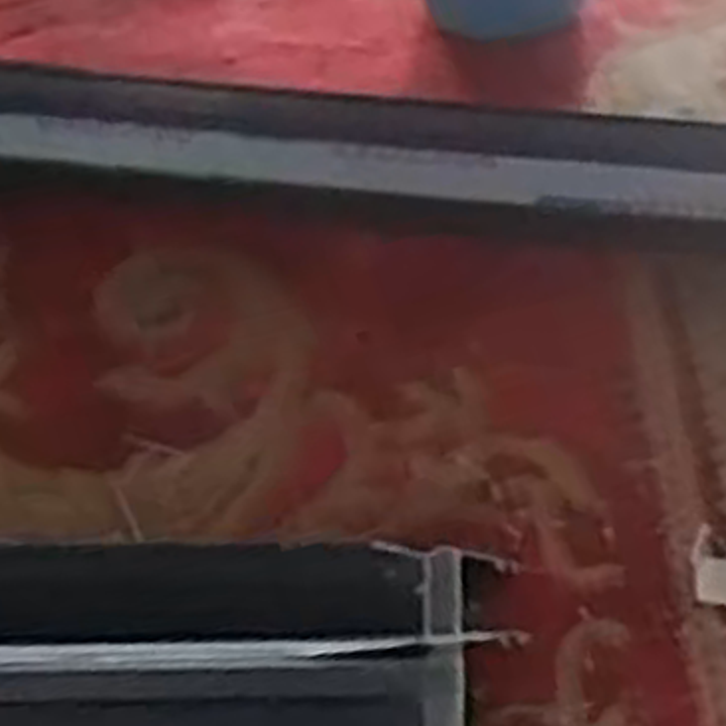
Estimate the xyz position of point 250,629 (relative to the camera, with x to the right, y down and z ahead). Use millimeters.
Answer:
(-40, 96, 557)

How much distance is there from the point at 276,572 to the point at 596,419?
0.166 metres

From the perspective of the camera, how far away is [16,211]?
77.0cm

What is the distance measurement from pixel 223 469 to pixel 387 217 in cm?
15.6

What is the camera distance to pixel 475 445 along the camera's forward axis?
2.130 feet

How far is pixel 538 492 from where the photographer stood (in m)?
0.625

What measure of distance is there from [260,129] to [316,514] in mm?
212

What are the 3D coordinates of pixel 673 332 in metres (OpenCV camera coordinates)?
(0.138, -0.014, 0.675)

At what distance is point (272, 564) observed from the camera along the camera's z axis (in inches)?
22.19

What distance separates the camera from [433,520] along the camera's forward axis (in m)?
0.616

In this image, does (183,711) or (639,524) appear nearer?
(183,711)

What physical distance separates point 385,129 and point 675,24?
0.231 meters

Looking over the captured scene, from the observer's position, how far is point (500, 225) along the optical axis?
0.712 metres

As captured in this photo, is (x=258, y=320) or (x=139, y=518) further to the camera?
(x=258, y=320)

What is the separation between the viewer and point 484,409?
663 mm

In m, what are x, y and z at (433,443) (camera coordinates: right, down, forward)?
(0.030, 0.034, 0.652)

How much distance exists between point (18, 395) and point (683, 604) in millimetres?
303

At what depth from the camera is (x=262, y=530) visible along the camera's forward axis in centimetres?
61.5

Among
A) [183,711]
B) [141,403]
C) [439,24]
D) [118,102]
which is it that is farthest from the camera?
[439,24]

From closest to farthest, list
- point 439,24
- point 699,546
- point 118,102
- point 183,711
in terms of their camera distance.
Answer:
point 183,711, point 699,546, point 118,102, point 439,24

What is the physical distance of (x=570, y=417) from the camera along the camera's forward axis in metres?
0.654

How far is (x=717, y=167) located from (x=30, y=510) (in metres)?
0.332

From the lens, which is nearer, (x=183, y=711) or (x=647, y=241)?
(x=183, y=711)
